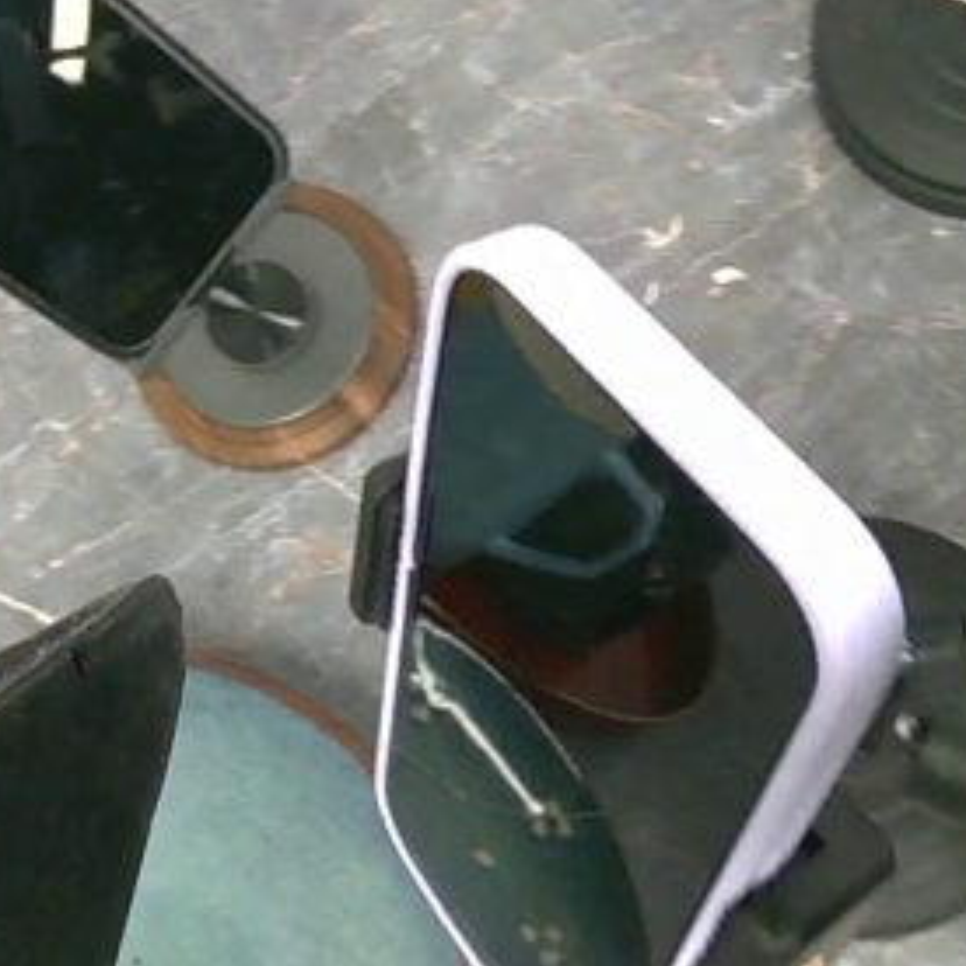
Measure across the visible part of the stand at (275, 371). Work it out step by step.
Real span ≈ 9.0 cm
Edges: (204, 457), (391, 235)
Span in pixels = √((391 − 204)² + (457 − 235)²) = 290 px
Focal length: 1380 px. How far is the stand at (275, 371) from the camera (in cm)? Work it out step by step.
Distance from the camera = focal length × real span ÷ span in pixels = 1380 × 9.0 ÷ 290 = 42.8 cm
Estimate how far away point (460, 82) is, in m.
0.45
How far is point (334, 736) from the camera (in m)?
0.37
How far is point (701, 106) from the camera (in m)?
0.43
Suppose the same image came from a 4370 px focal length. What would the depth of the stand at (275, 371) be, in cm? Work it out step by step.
Distance from the camera = focal length × real span ÷ span in pixels = 4370 × 9.0 ÷ 290 = 135.6 cm
